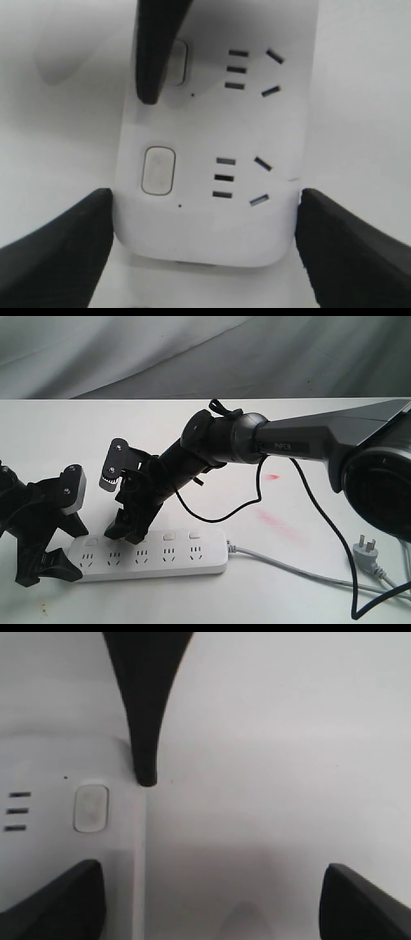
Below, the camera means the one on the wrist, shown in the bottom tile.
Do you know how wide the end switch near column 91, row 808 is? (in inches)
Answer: 0.4 inches
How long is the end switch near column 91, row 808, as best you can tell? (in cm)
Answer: 1.6 centimeters
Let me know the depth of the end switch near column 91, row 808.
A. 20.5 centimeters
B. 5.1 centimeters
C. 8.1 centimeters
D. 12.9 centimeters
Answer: D. 12.9 centimeters
